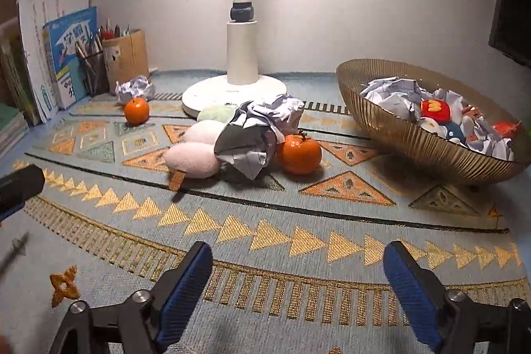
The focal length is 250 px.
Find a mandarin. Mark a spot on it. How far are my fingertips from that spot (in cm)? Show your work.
Where the fingertips would meet: pixel (298, 246), depth ≈ 12.9 cm
Mandarin: pixel (298, 153), depth ≈ 21.2 cm
Ahead = object depth - fingertip depth = 21.2 - 12.9 = 8.3 cm
Right of the fingertips ≈ 0.1 cm
Down from the fingertips ≈ -5.7 cm
Total distance = √(ahead² + right² + down²) = √(8.3² + 0.1² + (-5.7)²) = 10.1 cm
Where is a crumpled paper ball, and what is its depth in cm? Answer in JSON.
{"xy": [253, 138], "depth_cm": 20.7}
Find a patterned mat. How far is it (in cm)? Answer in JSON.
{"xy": [253, 214], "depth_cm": 19.0}
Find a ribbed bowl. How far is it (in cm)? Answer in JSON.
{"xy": [414, 138], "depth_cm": 17.7}
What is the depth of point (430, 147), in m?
0.17
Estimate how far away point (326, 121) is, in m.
0.32
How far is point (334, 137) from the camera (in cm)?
28.6
